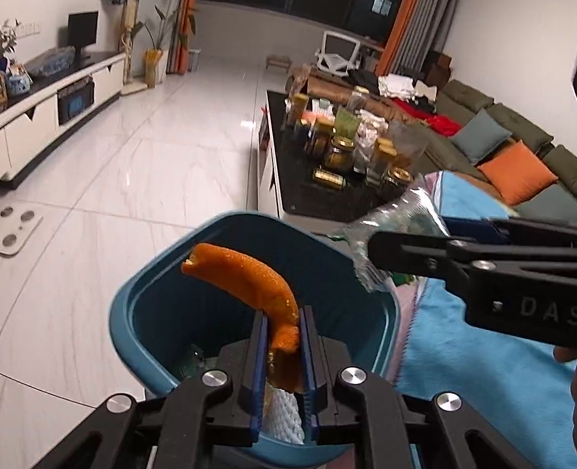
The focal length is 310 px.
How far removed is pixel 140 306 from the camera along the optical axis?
20.3cm

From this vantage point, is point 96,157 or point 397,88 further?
point 397,88

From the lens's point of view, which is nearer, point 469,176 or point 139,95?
point 469,176

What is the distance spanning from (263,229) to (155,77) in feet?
10.297

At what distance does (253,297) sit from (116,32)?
3.305 metres

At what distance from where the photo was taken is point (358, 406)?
68 mm

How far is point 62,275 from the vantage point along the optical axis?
853mm

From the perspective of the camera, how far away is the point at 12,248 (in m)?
0.839

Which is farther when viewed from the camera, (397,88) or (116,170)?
(397,88)

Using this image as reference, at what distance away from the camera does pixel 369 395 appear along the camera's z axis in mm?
68

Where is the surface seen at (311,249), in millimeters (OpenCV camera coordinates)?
(21, 13, 278)

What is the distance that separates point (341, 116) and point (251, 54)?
12.128 ft

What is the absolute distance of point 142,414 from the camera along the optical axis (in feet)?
0.217

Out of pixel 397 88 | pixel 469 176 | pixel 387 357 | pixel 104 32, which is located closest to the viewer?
pixel 387 357

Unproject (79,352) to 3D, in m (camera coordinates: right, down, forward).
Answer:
(-0.587, 0.329, 0.687)

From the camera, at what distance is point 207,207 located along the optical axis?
1.395 m

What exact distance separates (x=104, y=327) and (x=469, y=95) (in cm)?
324.7

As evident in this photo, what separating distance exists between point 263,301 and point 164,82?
3.420 metres

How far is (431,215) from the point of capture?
0.139 meters

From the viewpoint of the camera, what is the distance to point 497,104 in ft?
6.891

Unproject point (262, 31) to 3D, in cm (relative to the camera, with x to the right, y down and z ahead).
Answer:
(-36.3, -294.3, 382.4)

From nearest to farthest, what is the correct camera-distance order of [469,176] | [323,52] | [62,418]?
1. [62,418]
2. [469,176]
3. [323,52]

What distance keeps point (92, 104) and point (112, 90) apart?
1.419 ft
